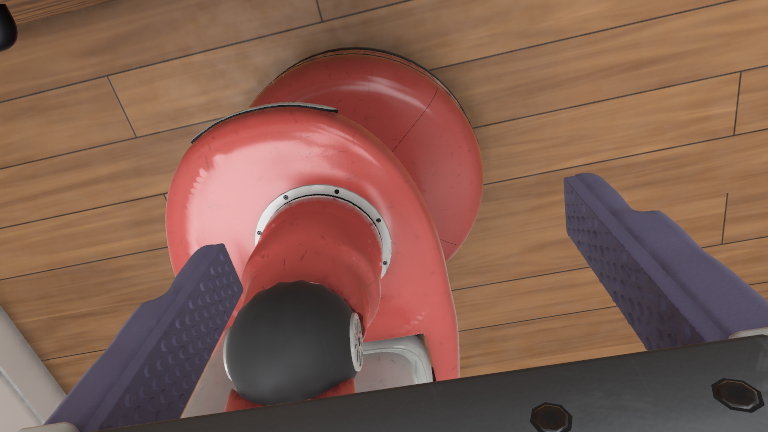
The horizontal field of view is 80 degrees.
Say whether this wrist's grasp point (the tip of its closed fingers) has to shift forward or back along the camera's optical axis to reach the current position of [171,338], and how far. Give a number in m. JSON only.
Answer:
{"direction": "back", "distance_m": 0.035}

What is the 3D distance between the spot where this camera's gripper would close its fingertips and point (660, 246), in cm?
7.8

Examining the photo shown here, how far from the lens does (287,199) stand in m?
0.534

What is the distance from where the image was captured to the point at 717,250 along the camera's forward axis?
105.7 cm

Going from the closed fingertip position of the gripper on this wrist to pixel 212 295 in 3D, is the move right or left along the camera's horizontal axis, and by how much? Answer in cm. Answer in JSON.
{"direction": "left", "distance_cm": 5.5}

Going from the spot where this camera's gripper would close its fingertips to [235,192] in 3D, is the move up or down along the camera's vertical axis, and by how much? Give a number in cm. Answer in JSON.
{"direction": "up", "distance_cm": 3.4}

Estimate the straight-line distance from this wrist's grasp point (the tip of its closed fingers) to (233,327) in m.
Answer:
0.277

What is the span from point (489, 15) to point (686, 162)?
52.1 cm

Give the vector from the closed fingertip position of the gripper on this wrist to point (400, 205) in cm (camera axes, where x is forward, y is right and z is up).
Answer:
(38.8, 1.7, 1.9)

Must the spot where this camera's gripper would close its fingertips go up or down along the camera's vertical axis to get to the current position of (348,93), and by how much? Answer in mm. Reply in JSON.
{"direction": "up", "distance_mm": 205}

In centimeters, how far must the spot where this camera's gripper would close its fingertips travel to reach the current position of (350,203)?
37.9

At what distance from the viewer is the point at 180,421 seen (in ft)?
0.224

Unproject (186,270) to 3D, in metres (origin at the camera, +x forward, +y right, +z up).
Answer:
(0.140, -0.060, -0.017)

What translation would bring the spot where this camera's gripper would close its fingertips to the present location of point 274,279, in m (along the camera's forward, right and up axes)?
(0.292, -0.108, -0.054)

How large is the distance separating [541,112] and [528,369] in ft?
3.085

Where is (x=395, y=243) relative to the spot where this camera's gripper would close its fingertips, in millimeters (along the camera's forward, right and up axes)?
(408, 11, -26)

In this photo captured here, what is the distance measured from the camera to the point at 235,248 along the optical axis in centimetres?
57.0

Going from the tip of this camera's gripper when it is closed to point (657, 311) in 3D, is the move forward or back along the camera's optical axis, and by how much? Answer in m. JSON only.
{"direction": "back", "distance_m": 0.060}

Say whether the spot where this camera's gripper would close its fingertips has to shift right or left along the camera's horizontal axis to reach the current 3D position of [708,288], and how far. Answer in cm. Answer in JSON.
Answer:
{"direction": "right", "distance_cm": 5.7}

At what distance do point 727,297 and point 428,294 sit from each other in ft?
1.712
